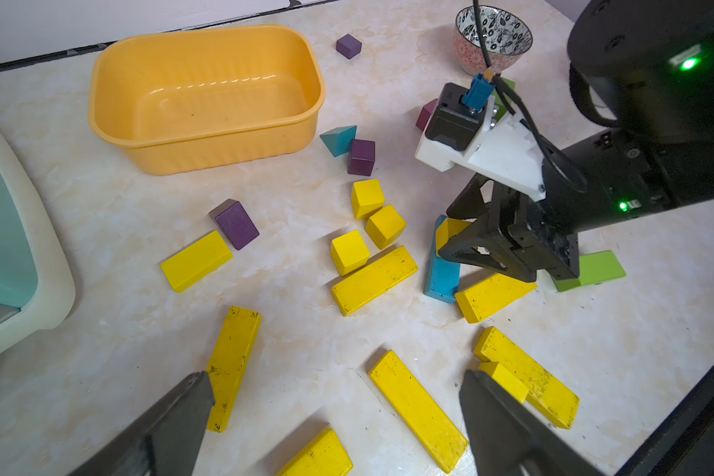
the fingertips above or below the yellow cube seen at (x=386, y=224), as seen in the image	Below.
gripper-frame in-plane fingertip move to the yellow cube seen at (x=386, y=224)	Right: 2.2 inches, down: 1.4 inches.
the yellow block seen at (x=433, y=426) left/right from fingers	Right: 3.3 inches.
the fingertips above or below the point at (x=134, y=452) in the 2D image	Above.
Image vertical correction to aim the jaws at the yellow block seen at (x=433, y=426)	Down.
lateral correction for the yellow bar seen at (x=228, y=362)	Left.
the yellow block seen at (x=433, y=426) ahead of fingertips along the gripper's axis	2.9 inches.
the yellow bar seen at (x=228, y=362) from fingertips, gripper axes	Left: 3.6 inches, down: 4.4 inches, forward: 4.0 inches.
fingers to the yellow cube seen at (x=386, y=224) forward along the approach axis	7.9 inches.
